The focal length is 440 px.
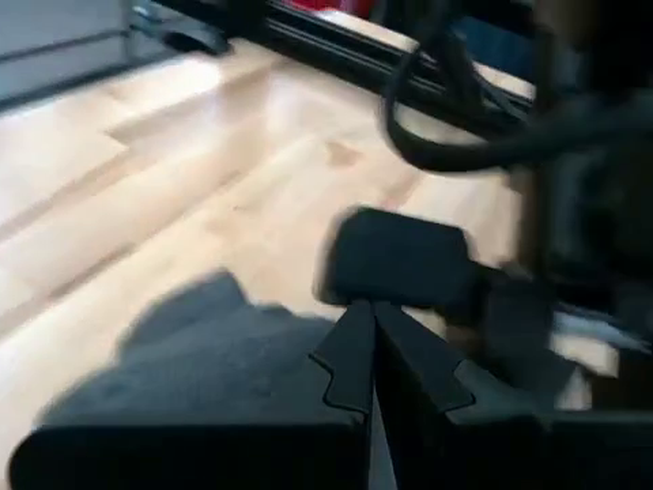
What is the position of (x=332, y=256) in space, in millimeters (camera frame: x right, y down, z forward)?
(2, 3, 131)

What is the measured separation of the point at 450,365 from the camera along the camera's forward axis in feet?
0.231

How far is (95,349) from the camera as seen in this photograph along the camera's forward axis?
0.164m

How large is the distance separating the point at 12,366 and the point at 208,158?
0.152 m

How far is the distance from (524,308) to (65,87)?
1.021ft

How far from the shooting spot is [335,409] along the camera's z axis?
0.058 m

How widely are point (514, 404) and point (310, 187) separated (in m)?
0.217

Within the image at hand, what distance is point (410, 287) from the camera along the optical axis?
0.415 feet

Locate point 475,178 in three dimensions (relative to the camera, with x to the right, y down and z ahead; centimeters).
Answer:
(10.5, -4.6, 30.8)

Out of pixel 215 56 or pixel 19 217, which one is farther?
pixel 215 56

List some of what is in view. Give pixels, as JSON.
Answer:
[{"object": "towel", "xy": [174, 368]}]

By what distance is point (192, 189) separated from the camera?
0.243 metres

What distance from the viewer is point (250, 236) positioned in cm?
22.5

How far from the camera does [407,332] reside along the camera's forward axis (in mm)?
84

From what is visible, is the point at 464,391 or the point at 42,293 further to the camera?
the point at 42,293

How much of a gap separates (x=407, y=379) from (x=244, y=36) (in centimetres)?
41.1

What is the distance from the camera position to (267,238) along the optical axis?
225 mm

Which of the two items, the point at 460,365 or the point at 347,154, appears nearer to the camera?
the point at 460,365
